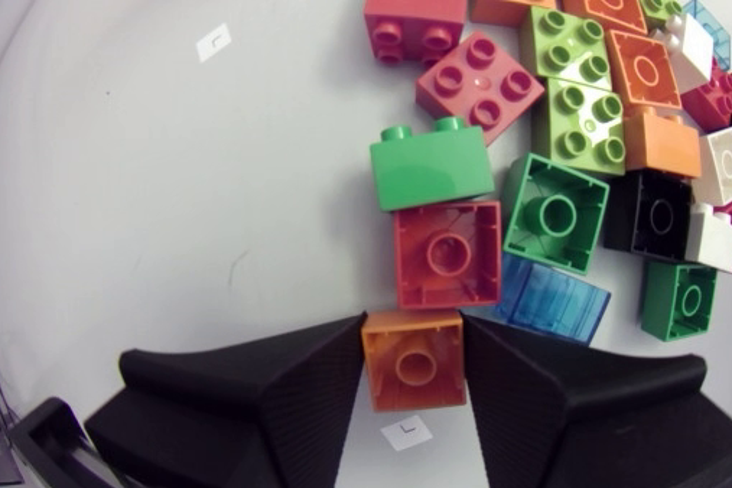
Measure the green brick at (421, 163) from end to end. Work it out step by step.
Physical size ≈ 3.1 cm
Edges: (373, 172), (485, 152)
Apparent size = √((485 - 373)² + (172 - 152)²) = 114 px
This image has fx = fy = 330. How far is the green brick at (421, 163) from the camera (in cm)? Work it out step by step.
Depth = focal length × physical size / apparent size = 330 × 3.1 / 114 = 9.0 cm
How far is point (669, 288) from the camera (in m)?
0.10
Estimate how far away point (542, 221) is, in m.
0.10
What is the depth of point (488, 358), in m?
0.07
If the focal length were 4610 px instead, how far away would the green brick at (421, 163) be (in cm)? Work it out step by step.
Depth = focal length × physical size / apparent size = 4610 × 3.1 / 114 = 125.4 cm
